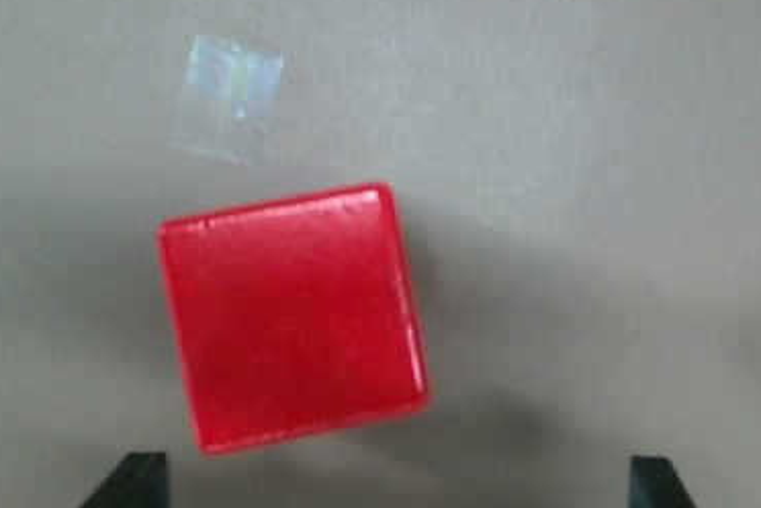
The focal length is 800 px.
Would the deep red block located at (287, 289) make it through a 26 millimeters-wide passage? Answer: No.
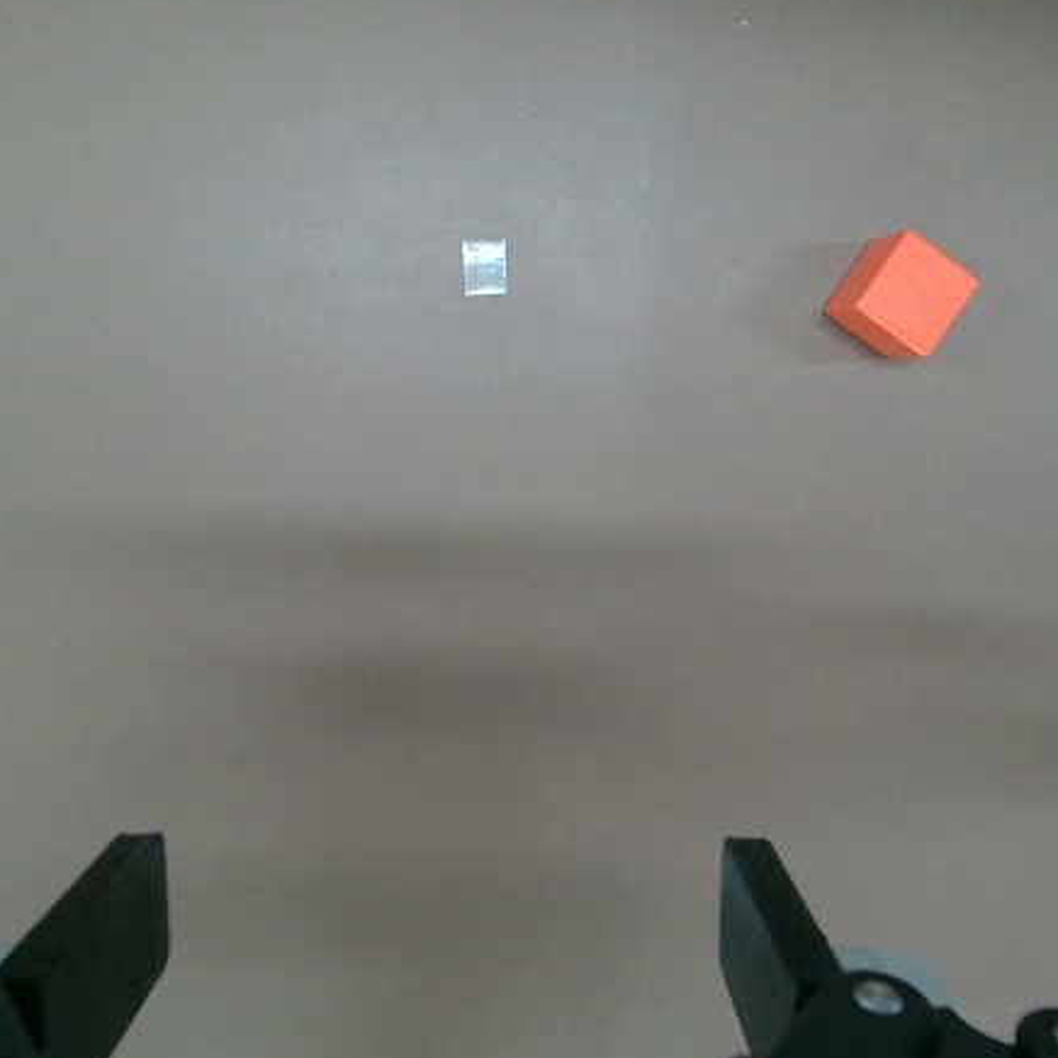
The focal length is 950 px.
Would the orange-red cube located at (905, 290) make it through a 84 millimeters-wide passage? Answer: Yes.
